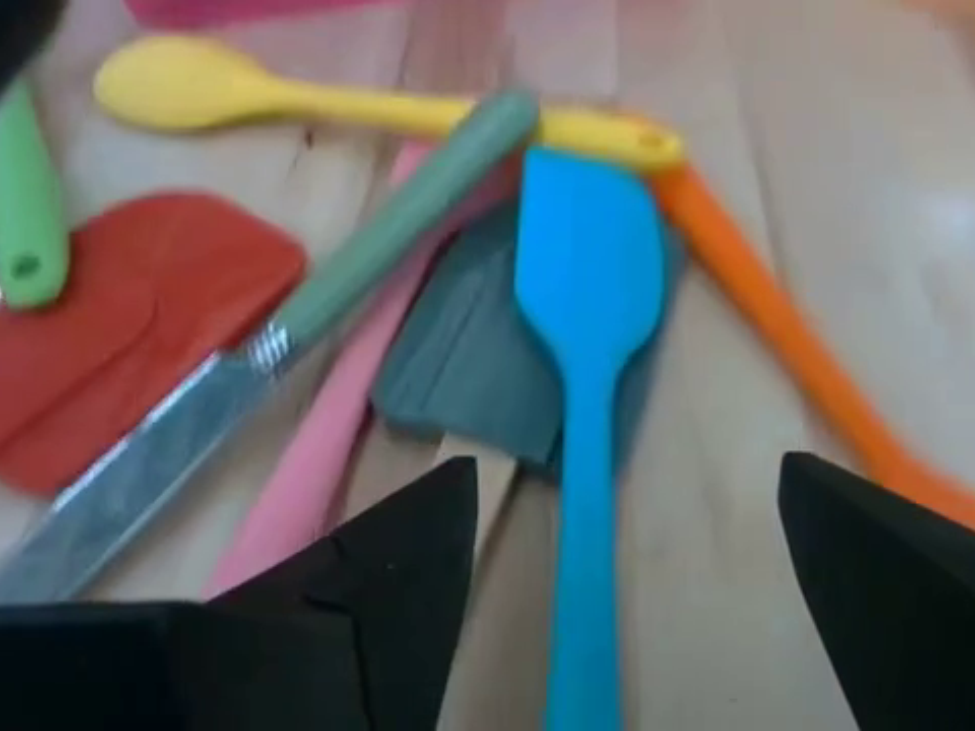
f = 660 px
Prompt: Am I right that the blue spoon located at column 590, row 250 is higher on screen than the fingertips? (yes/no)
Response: Yes.

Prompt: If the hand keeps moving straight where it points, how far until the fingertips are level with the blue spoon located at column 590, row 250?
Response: 3.0 in.

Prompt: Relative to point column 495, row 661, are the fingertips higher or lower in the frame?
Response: Higher.

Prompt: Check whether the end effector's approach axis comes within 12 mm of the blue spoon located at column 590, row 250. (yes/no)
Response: No.

